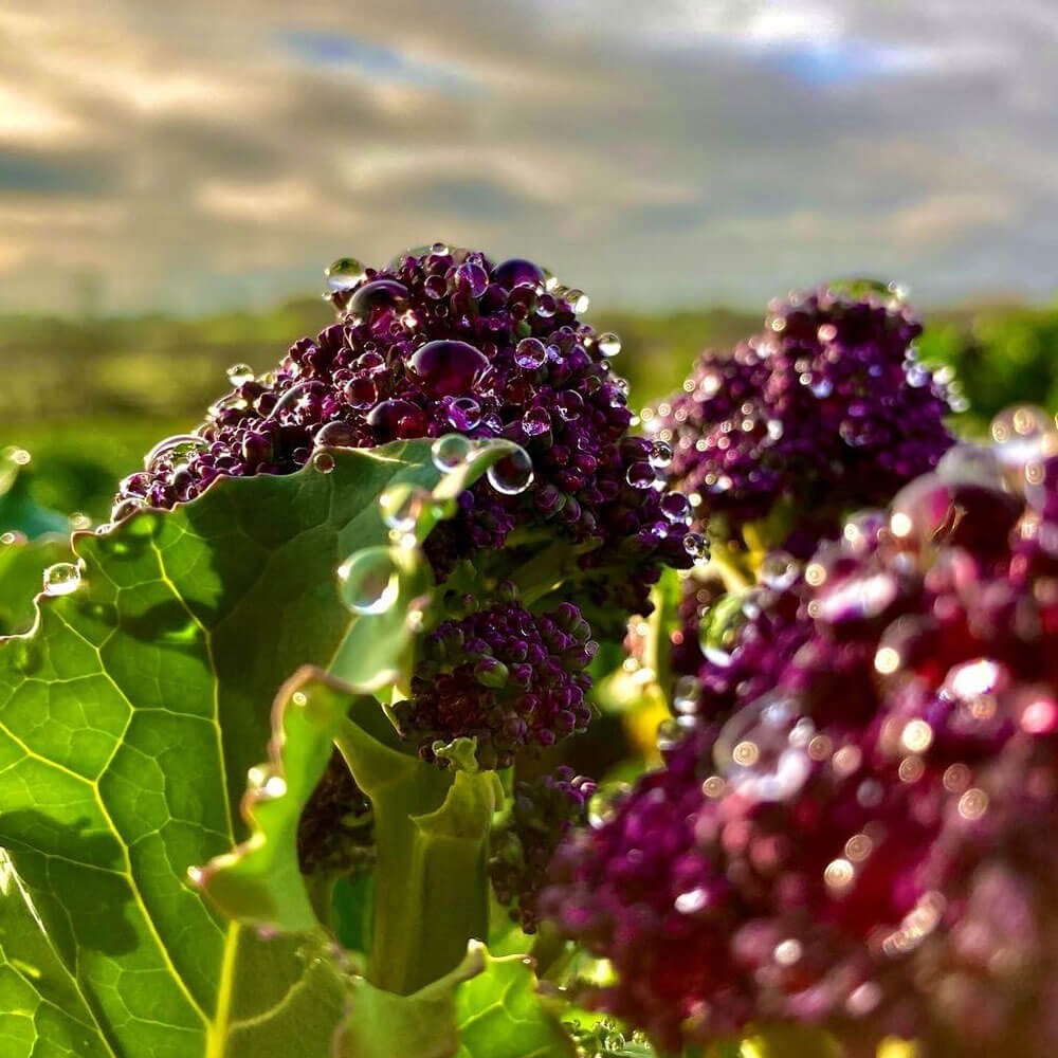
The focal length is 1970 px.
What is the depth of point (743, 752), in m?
0.13
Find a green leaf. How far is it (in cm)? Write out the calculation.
Pixel: (278, 812)
Opposite edges: (249, 924), (321, 672)
Apparent span = sqrt((321 - 249)**2 + (924 - 672)**2) = 262 px
Real span ~ 2.0 cm
Distance from the camera = focal length * real span / apparent span = 1970 * 2.0 / 262 = 15.0 cm
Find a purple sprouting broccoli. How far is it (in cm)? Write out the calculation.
Pixel: (470, 388)
Opposite edges: (237, 371), (660, 469)
Apparent span = sqrt((660 - 237)**2 + (469 - 371)**2) = 434 px
Real span ~ 4.0 cm
Distance from the camera = focal length * real span / apparent span = 1970 * 4.0 / 434 = 18.2 cm
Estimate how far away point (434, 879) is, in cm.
18.3
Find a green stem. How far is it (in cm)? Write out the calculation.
Pixel: (423, 861)
Opposite edges: (415, 758), (432, 980)
Apparent span = sqrt((432 - 415)**2 + (980 - 758)**2) = 223 px
Real span ~ 2.1 cm
Distance from the camera = focal length * real span / apparent span = 1970 * 2.1 / 223 = 18.6 cm
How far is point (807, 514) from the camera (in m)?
0.23
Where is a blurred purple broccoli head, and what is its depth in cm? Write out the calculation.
Pixel: (807, 418)
Opposite edges: (685, 490), (915, 352)
Apparent span = sqrt((915 - 685)**2 + (490 - 352)**2) = 268 px
Real span ~ 3.2 cm
Distance from the camera = focal length * real span / apparent span = 1970 * 3.2 / 268 = 23.5 cm
